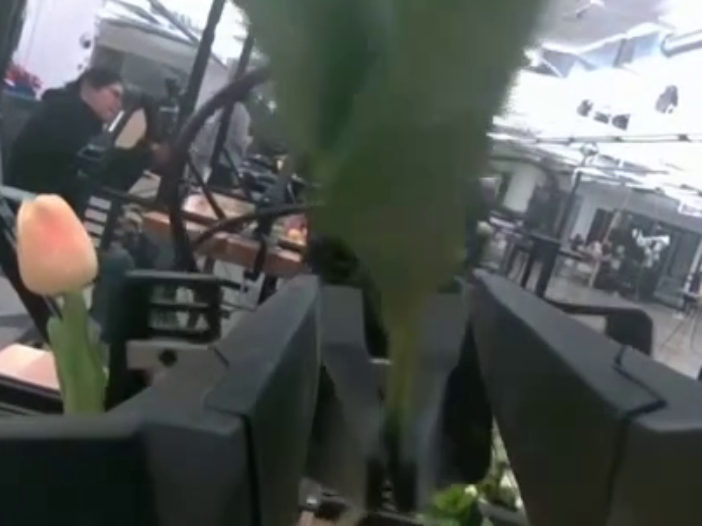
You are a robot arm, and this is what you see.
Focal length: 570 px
how far ahead along the gripper direction is the pink tulip
Answer in cm. Roughly is fine. Answer in JSON. -> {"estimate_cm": 13}
What lateral offset separates the pink tulip from the gripper's fingertips? Answer in cm. Roughly is fine. Answer in JSON. Positive means right. -> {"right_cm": -14}
